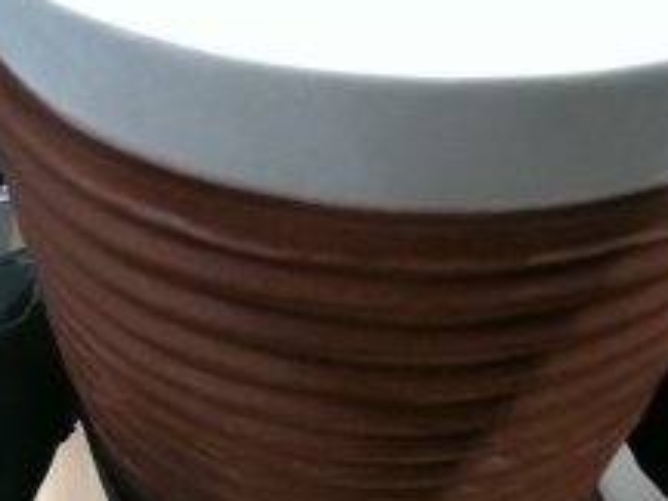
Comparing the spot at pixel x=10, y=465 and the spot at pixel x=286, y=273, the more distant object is the spot at pixel x=10, y=465.
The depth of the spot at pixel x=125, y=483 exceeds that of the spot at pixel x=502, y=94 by 1.4 in.
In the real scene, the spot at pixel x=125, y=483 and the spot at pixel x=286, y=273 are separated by 1.6 in, point to point.
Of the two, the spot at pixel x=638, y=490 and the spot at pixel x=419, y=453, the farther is the spot at pixel x=638, y=490.
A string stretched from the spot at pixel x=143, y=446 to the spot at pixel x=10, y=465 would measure 0.8 in.
